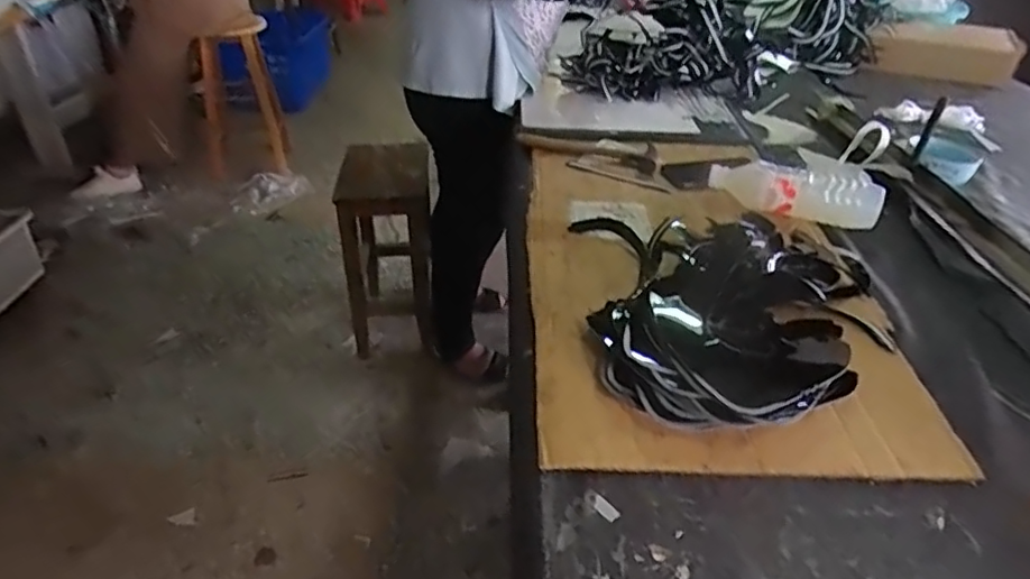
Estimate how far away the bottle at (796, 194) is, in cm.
90.3
